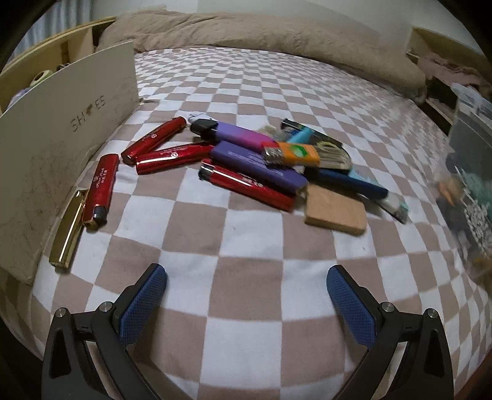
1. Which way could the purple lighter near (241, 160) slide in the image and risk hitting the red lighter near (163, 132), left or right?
left
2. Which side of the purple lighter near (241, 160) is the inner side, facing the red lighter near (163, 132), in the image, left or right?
left
